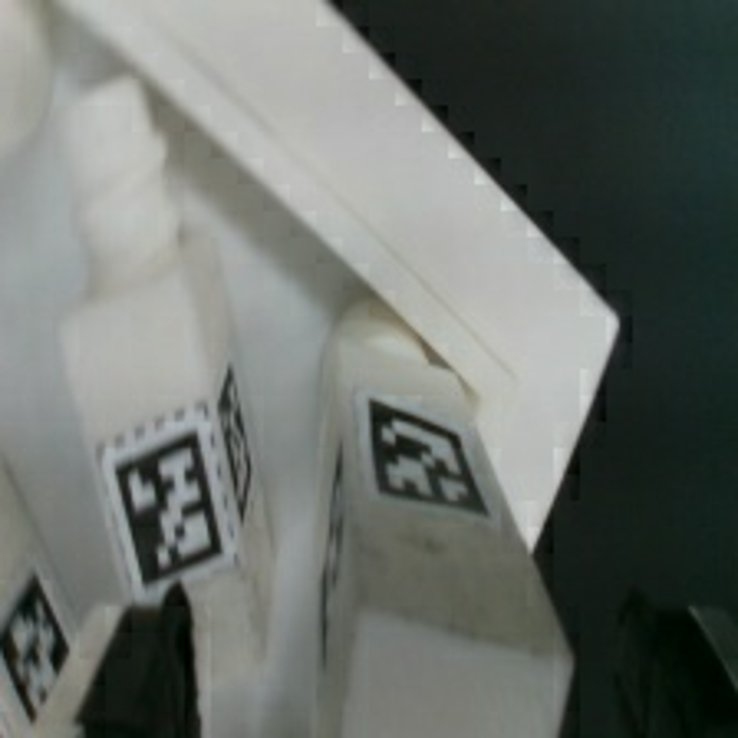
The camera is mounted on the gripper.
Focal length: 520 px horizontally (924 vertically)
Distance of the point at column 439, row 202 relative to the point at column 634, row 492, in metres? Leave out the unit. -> 0.101
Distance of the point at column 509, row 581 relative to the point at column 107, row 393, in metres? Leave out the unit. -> 0.095
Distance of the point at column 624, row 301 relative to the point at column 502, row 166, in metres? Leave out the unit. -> 0.048
